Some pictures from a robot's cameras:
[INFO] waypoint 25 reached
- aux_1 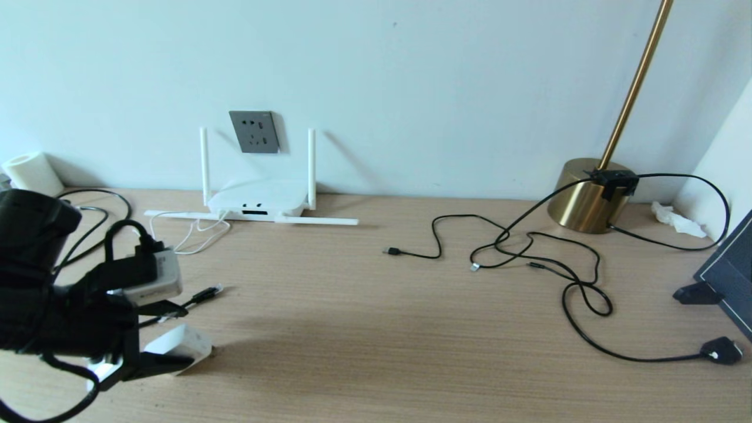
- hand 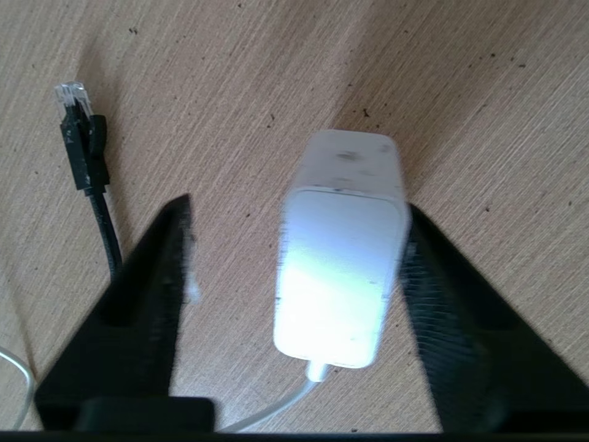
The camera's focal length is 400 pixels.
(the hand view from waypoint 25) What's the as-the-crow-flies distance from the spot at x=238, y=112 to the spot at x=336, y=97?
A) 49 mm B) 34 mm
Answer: B
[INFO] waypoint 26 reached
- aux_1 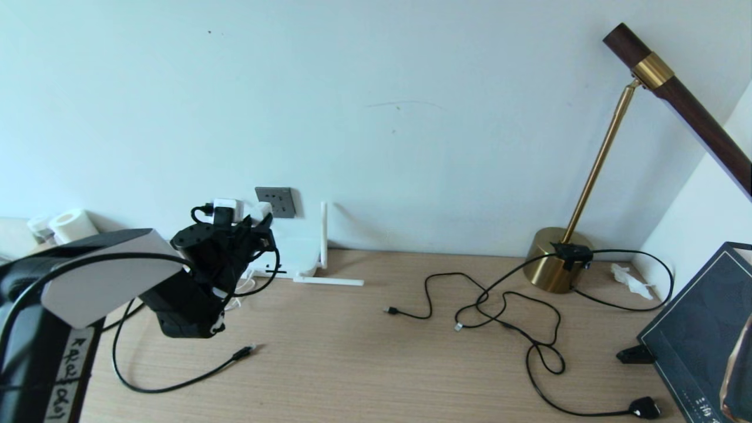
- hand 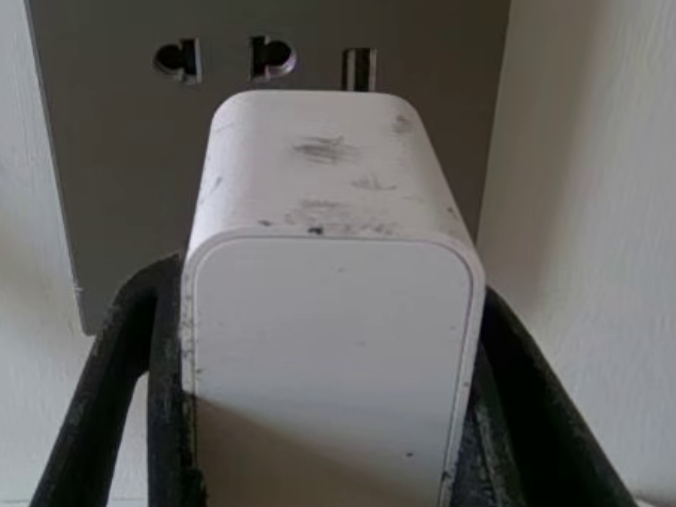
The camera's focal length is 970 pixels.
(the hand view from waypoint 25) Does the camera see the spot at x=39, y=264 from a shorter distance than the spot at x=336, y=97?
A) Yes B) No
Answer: B
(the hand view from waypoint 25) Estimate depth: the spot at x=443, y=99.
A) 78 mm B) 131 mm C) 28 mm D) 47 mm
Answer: B
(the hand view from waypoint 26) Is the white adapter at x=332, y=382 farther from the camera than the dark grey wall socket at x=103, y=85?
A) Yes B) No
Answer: B
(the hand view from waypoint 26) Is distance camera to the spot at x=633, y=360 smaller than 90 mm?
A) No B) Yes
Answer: A
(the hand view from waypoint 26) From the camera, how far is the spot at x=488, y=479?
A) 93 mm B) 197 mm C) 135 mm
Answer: A
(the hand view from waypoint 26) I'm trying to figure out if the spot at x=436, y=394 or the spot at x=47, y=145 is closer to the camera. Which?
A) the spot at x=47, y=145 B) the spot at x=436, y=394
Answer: B
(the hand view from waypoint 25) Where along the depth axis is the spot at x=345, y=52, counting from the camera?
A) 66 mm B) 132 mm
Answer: B
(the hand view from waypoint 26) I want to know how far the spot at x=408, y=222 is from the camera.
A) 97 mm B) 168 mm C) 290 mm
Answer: A
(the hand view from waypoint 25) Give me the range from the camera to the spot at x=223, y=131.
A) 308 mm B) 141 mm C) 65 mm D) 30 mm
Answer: B
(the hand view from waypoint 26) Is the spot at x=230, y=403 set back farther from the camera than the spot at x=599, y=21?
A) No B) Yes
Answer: A
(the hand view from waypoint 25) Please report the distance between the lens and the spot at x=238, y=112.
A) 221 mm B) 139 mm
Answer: B
